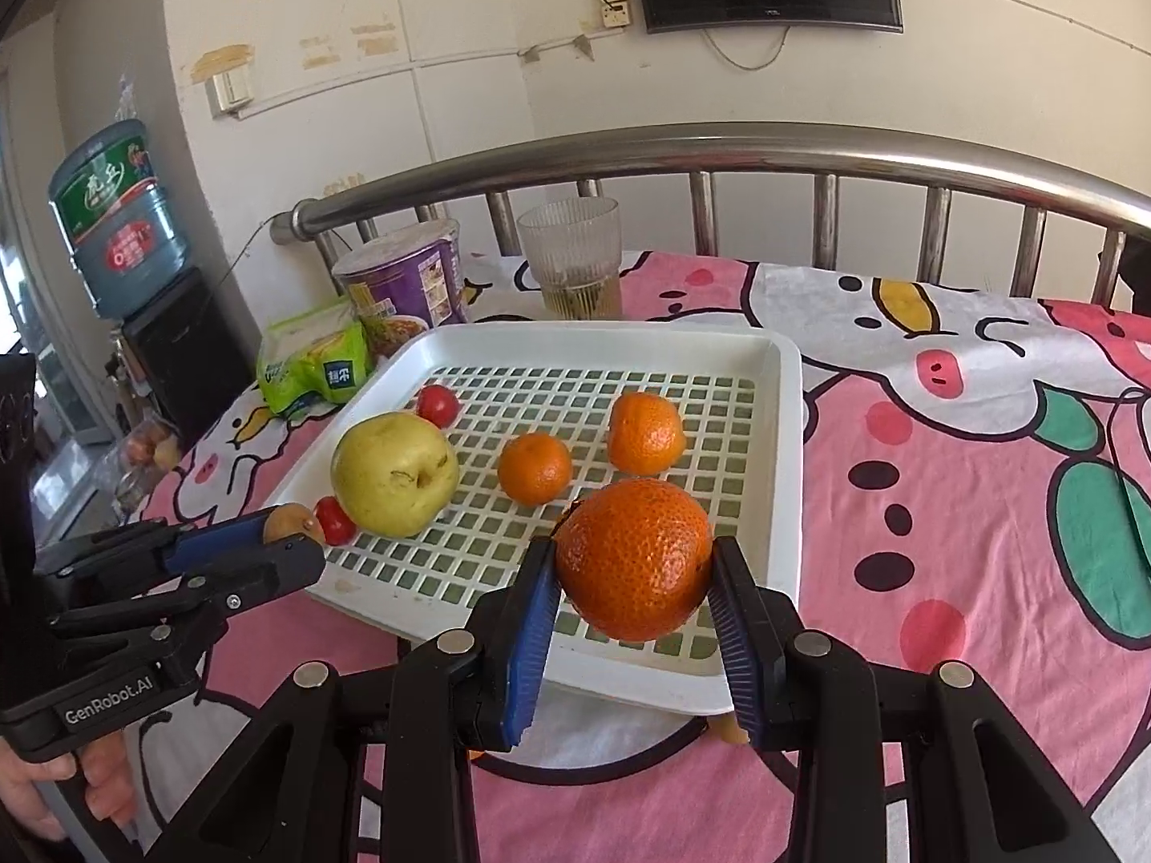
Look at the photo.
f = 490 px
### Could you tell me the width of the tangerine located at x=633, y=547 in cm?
3.7 cm

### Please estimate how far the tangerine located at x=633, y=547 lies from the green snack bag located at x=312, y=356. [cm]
39.1 cm

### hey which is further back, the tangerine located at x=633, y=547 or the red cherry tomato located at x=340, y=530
the red cherry tomato

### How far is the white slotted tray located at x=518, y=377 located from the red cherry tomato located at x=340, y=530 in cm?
17.6 cm

